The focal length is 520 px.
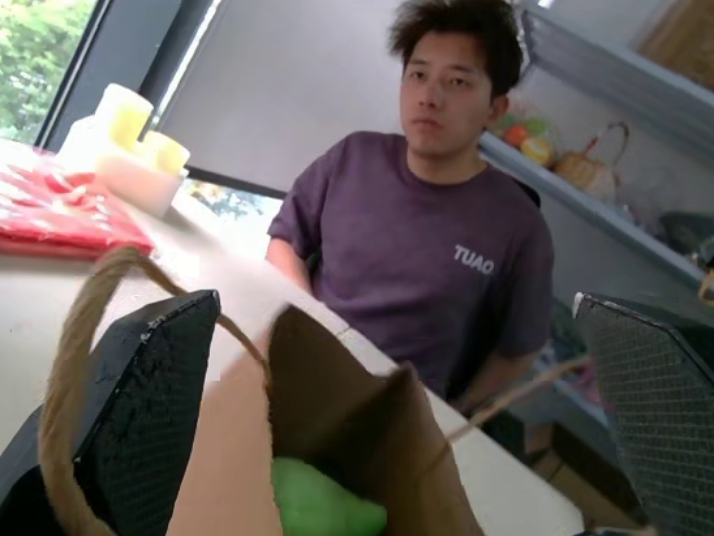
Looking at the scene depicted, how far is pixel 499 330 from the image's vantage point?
0.95 metres

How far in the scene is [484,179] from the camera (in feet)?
3.08

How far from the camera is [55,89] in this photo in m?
1.00

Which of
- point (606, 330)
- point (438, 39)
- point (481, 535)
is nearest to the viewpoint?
point (606, 330)

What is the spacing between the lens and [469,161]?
91.9cm

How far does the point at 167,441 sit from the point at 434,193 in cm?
89.4

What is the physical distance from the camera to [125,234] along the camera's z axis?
52.1 cm

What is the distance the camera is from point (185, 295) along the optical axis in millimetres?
96

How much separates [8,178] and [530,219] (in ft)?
2.58

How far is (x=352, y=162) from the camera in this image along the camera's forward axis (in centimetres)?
101.1

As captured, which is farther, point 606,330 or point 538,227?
point 538,227

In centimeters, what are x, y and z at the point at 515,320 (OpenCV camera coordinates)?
(27.9, 9.2, 91.2)

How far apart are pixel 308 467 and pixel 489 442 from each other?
508 mm

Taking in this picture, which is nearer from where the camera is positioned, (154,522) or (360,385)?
(154,522)

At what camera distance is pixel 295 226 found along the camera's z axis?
1038 mm

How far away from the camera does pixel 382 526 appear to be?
259mm

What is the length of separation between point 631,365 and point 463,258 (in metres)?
0.84

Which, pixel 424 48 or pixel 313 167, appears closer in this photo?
pixel 424 48

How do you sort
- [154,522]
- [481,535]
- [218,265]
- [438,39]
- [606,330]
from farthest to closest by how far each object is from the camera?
1. [438,39]
2. [218,265]
3. [481,535]
4. [606,330]
5. [154,522]

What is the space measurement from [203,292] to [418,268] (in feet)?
2.81

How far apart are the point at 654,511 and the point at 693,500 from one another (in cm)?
1.0

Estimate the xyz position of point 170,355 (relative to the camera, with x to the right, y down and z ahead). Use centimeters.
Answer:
(-2.8, 1.3, 7.7)

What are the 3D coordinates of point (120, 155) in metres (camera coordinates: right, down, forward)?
(-0.292, -0.139, 0.627)
